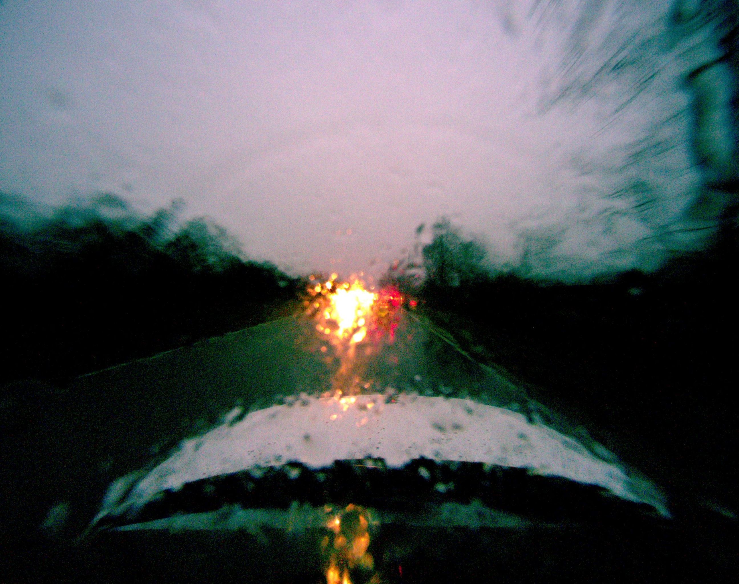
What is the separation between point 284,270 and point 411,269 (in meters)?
24.5

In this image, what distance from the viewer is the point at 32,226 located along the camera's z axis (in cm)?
885

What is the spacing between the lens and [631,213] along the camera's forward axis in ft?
23.4

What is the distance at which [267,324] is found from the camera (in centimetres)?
1336

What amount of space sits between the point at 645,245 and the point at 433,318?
963cm

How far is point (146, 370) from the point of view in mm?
5551

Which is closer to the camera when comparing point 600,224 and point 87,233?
point 600,224

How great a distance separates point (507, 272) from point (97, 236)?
675 inches

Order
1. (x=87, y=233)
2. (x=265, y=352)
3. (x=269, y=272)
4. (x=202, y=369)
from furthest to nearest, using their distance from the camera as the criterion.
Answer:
(x=269, y=272) → (x=87, y=233) → (x=265, y=352) → (x=202, y=369)

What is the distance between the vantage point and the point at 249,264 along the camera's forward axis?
22.4 metres

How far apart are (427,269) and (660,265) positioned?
2770 cm

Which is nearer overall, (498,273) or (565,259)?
(565,259)

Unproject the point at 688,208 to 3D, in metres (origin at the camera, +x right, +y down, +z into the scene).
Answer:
(5.67, -1.45, 4.99)

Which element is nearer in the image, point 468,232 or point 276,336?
point 276,336

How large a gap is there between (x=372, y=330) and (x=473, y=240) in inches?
370

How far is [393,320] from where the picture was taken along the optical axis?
59.4ft

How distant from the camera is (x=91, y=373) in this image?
5.37 m

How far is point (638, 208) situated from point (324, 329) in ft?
33.8

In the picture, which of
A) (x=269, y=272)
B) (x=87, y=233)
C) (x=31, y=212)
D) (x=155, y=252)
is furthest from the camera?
(x=269, y=272)

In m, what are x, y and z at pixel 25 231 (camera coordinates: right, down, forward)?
(-11.31, -1.88, 8.95)

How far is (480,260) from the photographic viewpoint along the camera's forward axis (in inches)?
766

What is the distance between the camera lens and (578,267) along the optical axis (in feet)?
29.6

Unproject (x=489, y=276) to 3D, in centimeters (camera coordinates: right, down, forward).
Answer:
(687, -85, 1657)
